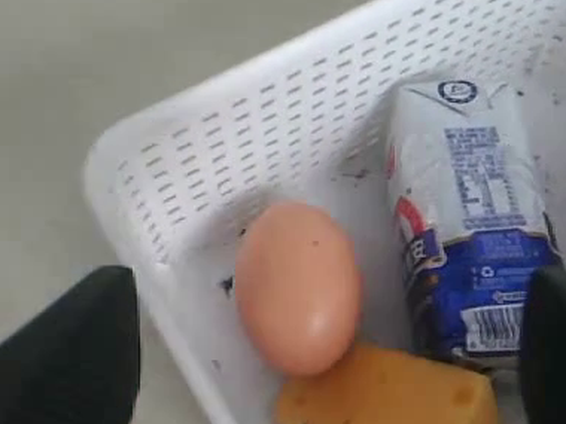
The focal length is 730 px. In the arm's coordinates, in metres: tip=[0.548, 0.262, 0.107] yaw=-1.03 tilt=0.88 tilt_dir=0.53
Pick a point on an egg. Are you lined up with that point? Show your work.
Egg: at (295, 268)
Spot straight below the gripper: (317, 421)
Gap right in the image ≈ -0.008 m
Gap up in the image ≈ 0.040 m
Image right, in the arm's axes = (cos(yaw), sin(yaw)) = (cos(-1.03), sin(-1.03)) = (0.515, -0.857)
Image up, in the arm's axes = (-sin(yaw), cos(yaw)) = (0.857, 0.515)
Move = gap right * image right + gap up * image up = -0.008 * (0.515, -0.857) + 0.040 * (0.857, 0.515) = (0.030, 0.027) m
Goal = tip + move = (0.548, 0.262) + (0.030, 0.027) = (0.578, 0.289) m
Length of the move = sqrt(0.030^2 + 0.027^2) = 0.040 m
Lined up (within 0.02 m)? 0.040 >= 0.02, so no
